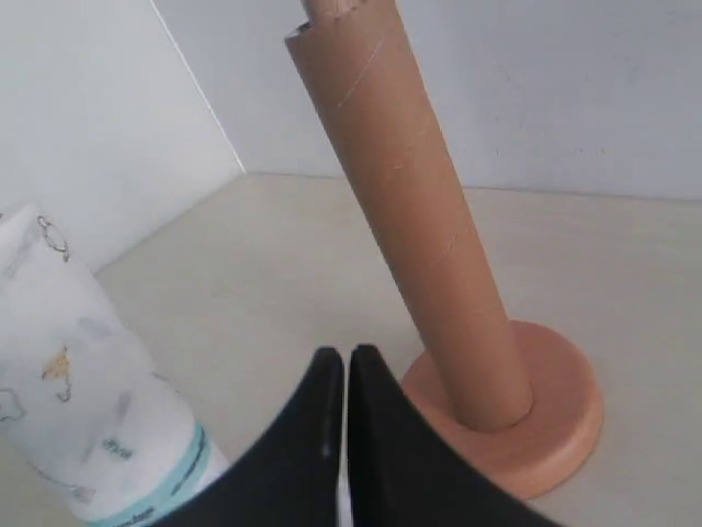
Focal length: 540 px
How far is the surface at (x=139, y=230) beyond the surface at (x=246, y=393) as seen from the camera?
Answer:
Around 45.7 cm.
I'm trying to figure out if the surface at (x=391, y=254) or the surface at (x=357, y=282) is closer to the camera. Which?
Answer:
The surface at (x=391, y=254).
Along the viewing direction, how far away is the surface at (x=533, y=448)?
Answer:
Around 30.5 cm.
